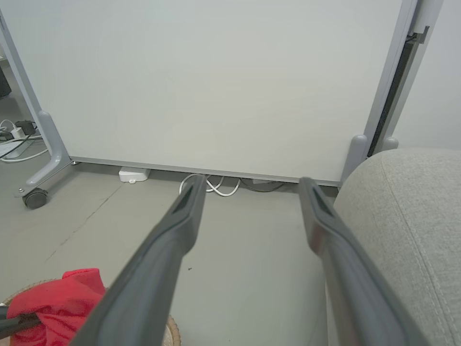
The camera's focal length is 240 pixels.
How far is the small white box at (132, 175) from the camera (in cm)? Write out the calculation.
Real size ≈ 10.0 cm
Opposite edges: (118, 174), (147, 176)
Apparent size = √((147 - 118)² + (176 - 174)²) = 29 px
Distance = focal length · real size / apparent size = 240 · 10.0 / 29 = 82.8 cm
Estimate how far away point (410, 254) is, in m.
0.219
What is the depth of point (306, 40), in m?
0.518
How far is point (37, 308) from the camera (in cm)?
22.1
